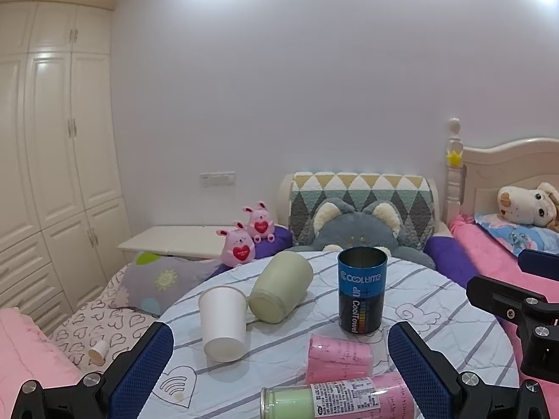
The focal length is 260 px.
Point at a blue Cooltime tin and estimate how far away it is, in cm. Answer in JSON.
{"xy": [362, 294], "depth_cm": 30.9}
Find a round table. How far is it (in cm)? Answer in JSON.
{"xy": [454, 343], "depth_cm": 28.2}
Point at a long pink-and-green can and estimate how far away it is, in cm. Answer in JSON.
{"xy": [337, 414], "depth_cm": 17.2}
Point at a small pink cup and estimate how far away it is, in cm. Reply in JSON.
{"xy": [340, 358], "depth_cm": 23.6}
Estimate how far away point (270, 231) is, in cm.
107.1
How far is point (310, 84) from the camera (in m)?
1.101
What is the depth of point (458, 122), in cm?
90.7
